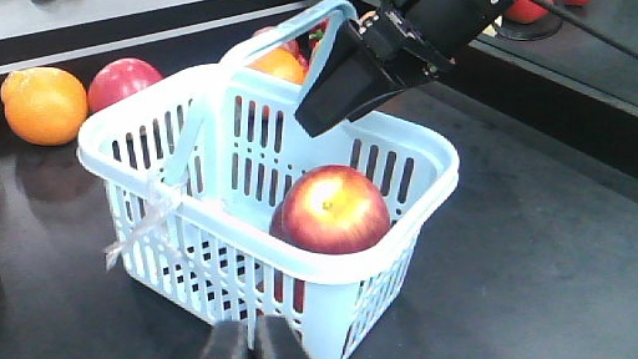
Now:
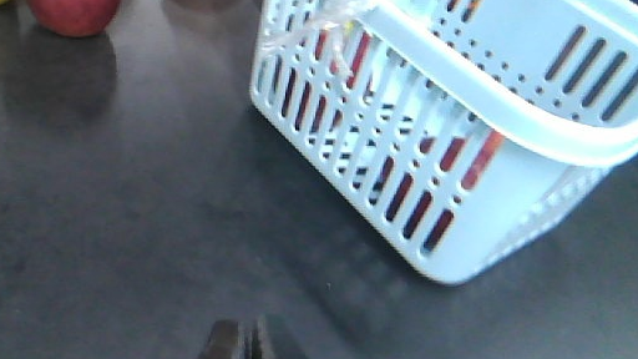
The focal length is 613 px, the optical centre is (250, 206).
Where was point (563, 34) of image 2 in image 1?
[349, 147]
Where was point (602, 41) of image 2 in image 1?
[375, 147]
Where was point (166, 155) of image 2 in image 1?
[64, 353]
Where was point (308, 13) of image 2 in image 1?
[140, 205]
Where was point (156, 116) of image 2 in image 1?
[48, 319]
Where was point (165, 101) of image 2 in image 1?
[52, 301]
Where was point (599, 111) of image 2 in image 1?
[395, 196]
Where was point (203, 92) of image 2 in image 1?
[85, 279]
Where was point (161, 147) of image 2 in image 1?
[58, 347]
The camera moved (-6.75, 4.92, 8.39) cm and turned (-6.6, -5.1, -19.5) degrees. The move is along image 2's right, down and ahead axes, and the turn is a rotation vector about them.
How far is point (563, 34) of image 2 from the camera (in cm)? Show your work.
Match in image 1: (349, 147)
Lens distortion: small
Corrected for the turn = (349, 147) rotated by (6.6, 5.1, 19.5) degrees = (434, 122)
Disparity in x = 434 - 563 = -129 px
Pixels from centre = 434 - 250 = 184 px
Depth = (focal length × move right - pixels from centre × move ahead) / disparity = (613 × (-6.75) - 184 × 8.39) / (-129) = (-4137.75 - 1543.76) / (-129) = -5681.51 / (-129) = 44.0 cm
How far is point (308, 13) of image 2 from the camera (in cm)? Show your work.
Match in image 1: (140, 205)
Lens distortion: small
Corrected for the turn = (140, 205) rotated by (6.6, 5.1, 19.5) degrees = (212, 108)
Disparity in x = 212 - 308 = -96 px
Pixels from centre = 212 - 250 = -38 px
Depth = (focal length × move right - pixels from centre × move ahead) / disparity = (613 × (-6.75) - (-38) × 8.39) / (-96) = (-4137.75 - (-318.82)) / (-96) = -3818.93 / (-96) = 39.8 cm
